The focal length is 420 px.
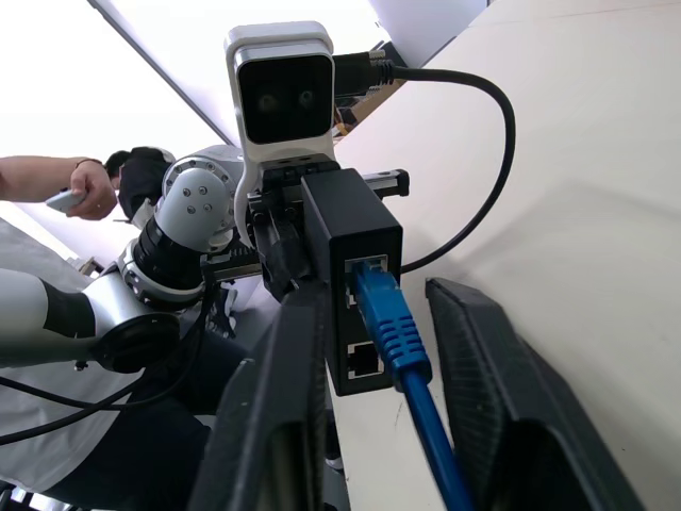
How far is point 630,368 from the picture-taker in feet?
0.66

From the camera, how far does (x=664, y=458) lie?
0.566 feet

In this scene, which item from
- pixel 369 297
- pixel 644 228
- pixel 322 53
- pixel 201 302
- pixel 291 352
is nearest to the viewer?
pixel 291 352

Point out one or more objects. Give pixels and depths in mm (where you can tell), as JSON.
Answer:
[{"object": "blue Ethernet cable", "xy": [388, 319]}, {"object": "small black box", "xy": [352, 229], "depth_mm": 122}]

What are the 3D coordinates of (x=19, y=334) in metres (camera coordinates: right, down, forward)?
(-0.203, 0.051, 0.267)

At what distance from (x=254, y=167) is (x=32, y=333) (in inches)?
7.95

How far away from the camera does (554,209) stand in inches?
11.80

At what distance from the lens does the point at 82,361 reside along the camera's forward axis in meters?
0.34

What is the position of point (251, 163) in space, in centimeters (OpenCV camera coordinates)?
(-3.8, -4.2, 19.2)

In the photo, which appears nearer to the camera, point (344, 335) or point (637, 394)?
point (344, 335)

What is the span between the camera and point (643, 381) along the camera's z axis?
7.69 inches

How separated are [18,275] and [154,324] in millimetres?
94

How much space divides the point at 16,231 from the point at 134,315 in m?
0.67

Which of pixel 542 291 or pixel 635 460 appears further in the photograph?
pixel 542 291

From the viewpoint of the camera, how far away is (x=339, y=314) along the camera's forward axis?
13.3 cm

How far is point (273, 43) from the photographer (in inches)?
6.62

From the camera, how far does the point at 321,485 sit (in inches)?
2.59

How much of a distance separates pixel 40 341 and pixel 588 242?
36.4cm
